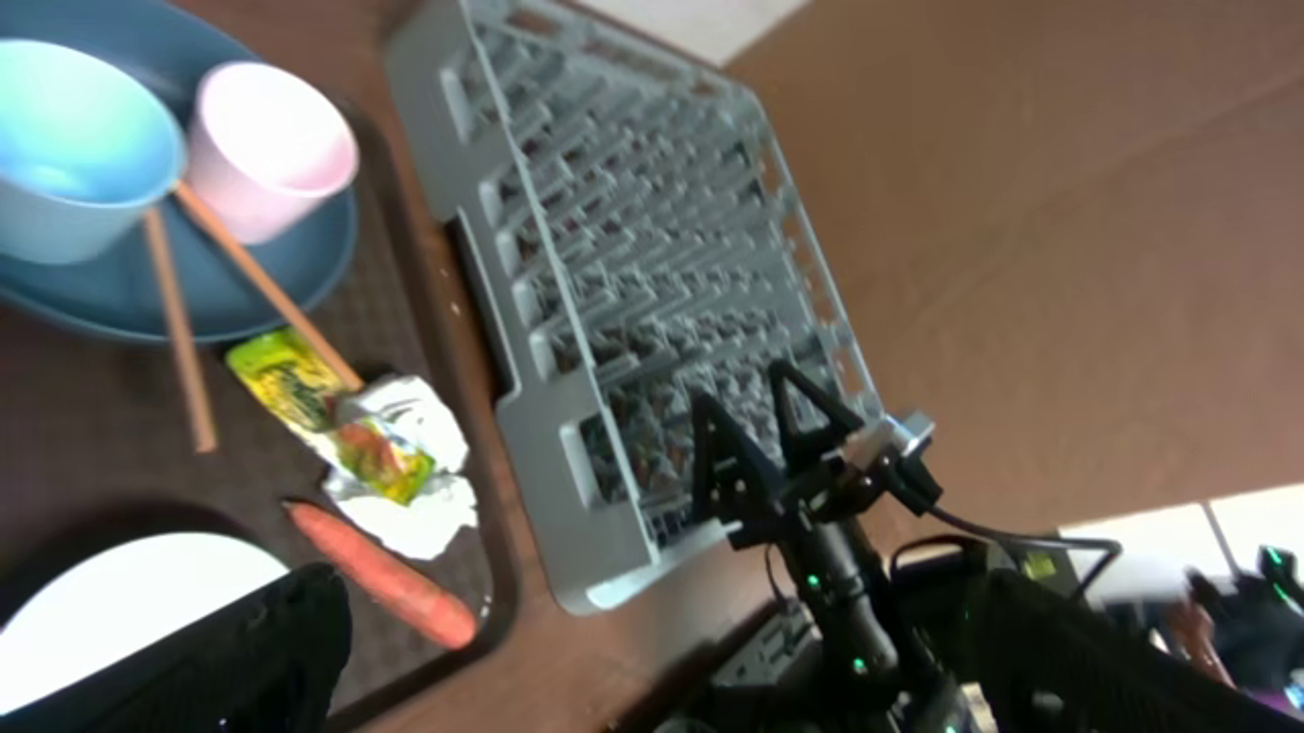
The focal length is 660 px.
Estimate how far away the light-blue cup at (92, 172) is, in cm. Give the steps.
Real size ~ 9.0 cm
Opposite edges: (92, 58), (92, 257)
Apparent size = 257 - 58 = 199 px
Distance = focal length * real size / apparent size = 660 * 9.0 / 199 = 29.8 cm
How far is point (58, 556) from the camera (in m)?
0.29
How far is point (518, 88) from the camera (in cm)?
60.1
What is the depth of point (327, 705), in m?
0.09
